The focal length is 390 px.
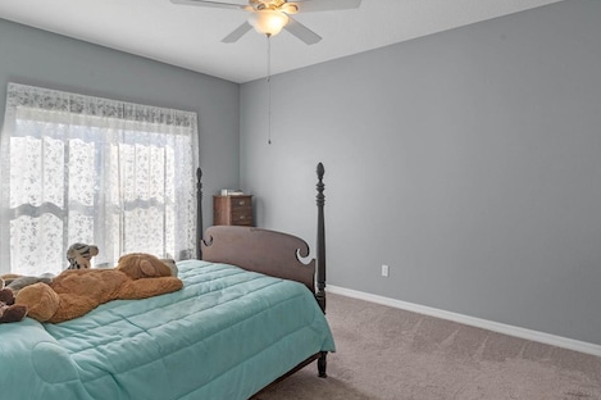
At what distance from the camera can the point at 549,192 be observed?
318 centimetres

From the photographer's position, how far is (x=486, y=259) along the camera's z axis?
3.49 m

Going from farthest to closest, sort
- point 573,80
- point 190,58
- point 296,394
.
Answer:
point 190,58, point 573,80, point 296,394

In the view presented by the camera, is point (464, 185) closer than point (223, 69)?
Yes

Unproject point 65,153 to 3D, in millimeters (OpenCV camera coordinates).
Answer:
(-2220, -448, 3668)

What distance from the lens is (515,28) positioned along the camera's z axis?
3236 mm

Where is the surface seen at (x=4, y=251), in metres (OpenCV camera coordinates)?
(-2.52, 0.43, 3.34)

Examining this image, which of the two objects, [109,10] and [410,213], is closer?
[109,10]

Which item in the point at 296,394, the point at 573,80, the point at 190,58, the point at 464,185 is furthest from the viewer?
the point at 190,58

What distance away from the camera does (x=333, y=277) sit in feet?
14.9

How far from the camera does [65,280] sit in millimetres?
2259

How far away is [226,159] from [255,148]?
1.39 ft

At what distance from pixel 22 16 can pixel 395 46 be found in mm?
3386

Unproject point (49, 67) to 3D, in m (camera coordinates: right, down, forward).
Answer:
(-2.34, -1.24, 3.56)

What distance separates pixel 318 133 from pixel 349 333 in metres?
2.24

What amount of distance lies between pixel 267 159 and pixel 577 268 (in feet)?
11.3

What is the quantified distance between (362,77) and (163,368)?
11.2 feet

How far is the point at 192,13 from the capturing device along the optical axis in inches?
124

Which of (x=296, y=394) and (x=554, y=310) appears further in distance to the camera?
(x=554, y=310)

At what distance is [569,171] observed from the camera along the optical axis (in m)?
3.08

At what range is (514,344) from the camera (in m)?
3.21

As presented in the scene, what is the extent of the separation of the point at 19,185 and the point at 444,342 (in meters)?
3.80

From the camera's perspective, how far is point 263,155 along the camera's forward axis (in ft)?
17.0
